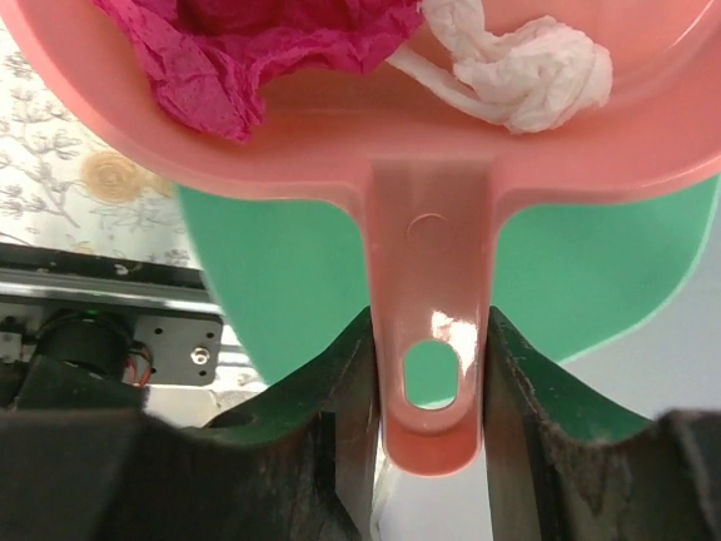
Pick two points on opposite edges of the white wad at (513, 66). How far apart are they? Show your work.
Actual size ≈ 3.9 cm
Endpoints: (426, 18), (586, 107)
Apparent size = sqrt((586 - 426)^2 + (107 - 18)^2) = 183 px
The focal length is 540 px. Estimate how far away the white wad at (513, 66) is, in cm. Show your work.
Depth = focal length * actual size / apparent size = 540 * 3.9 / 183 = 11.5 cm
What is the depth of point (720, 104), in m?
0.103
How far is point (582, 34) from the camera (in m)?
0.114
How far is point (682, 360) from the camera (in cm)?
30.6
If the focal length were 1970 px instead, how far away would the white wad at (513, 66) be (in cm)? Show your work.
Depth = focal length * actual size / apparent size = 1970 * 3.9 / 183 = 42.0 cm
